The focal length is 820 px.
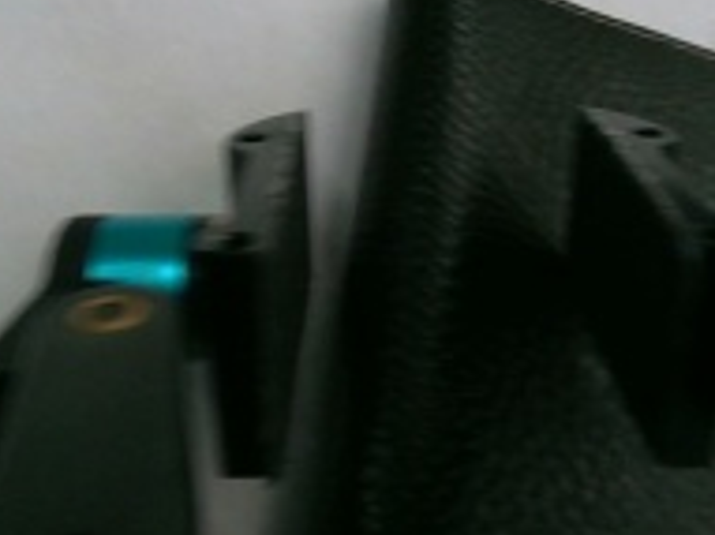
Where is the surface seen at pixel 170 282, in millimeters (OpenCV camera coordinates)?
(-18, 1, 80)

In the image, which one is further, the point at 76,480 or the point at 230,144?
the point at 230,144

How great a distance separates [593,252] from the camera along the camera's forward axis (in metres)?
0.101

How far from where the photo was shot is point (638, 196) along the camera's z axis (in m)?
0.088

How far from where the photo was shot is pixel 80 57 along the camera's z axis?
11.6 cm

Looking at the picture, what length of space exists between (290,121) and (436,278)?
0.027 metres

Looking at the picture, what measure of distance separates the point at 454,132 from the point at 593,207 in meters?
0.021

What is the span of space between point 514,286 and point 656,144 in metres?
0.025

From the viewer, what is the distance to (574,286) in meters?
0.108

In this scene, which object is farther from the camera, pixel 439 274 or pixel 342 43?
pixel 342 43

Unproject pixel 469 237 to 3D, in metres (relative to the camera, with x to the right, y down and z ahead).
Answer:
(0.015, -0.004, 0.106)

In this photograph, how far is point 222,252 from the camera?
0.258 ft

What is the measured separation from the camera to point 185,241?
8.2 cm

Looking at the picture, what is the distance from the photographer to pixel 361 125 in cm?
12.1

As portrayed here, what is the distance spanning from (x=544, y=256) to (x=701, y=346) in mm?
29

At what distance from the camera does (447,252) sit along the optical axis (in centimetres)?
10.4

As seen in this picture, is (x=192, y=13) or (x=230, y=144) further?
(x=192, y=13)

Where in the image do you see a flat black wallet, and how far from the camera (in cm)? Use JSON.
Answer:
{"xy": [630, 338], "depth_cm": 9.3}
